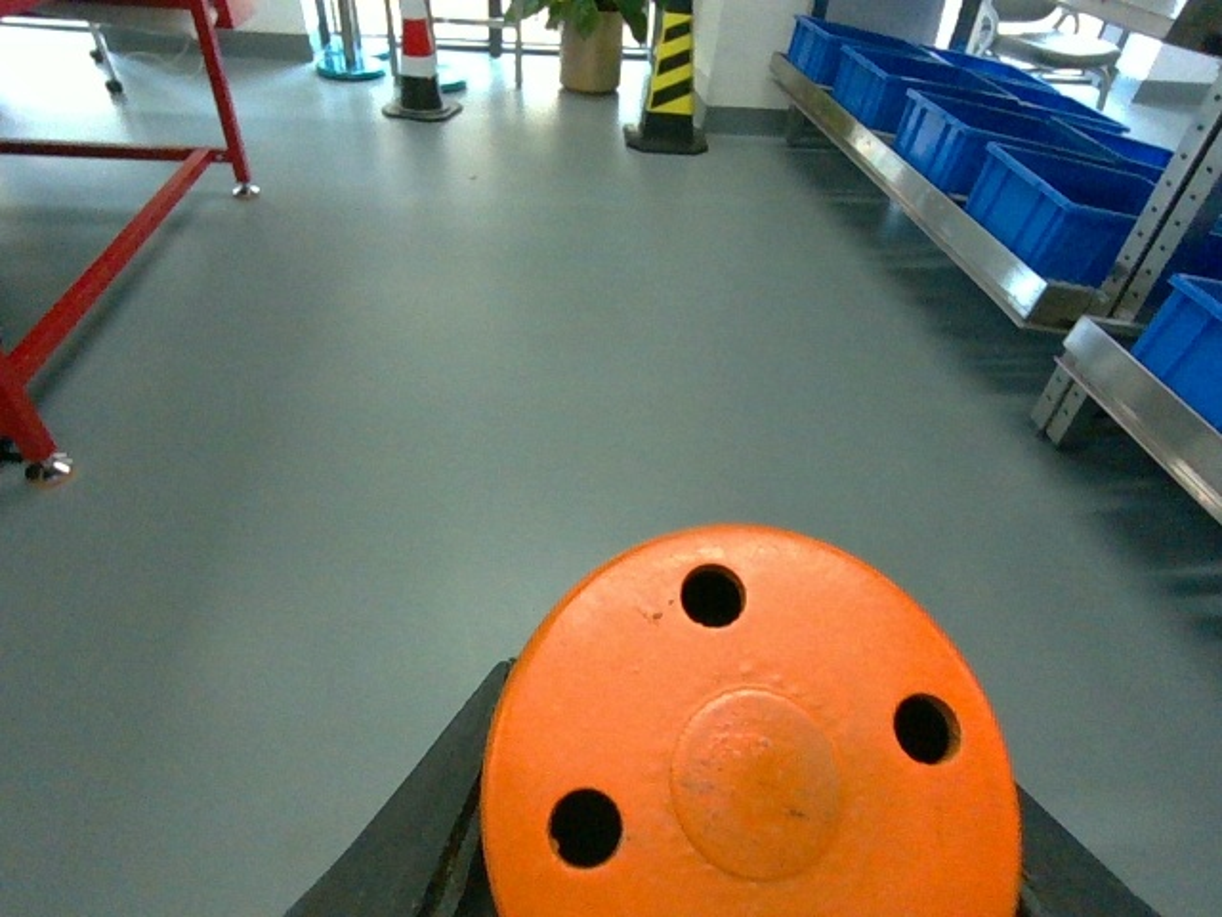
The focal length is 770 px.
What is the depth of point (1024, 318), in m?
1.66
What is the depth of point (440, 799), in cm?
6.9
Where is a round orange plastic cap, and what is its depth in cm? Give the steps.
Location: (739, 726)
Edge pixels: (495, 721), (995, 721)
Apparent size = 995 - 495 = 500 px
Real size ≈ 4.5 cm
Distance = focal length * real size / apparent size = 770 * 4.5 / 500 = 6.9 cm
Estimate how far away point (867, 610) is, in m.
0.07
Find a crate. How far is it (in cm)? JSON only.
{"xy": [1177, 348], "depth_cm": 132.7}
